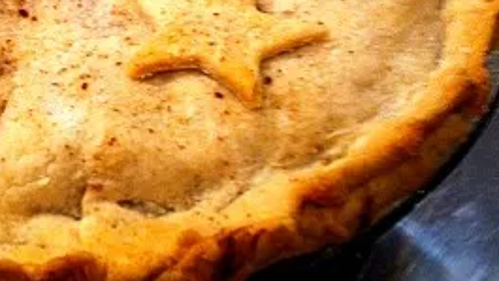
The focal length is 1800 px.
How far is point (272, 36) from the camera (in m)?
0.511
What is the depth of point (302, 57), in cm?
51.5
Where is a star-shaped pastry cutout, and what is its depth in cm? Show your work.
Location: (219, 33)
Opposite edges: (132, 55), (324, 31)
Span in pixels = sqrt((324 - 132)**2 + (55 - 31)**2) = 193 px
True span ~ 5.5 cm
Depth = focal length * true span / span in pixels = 1800 * 5.5 / 193 = 51.3 cm
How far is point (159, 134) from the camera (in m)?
0.504
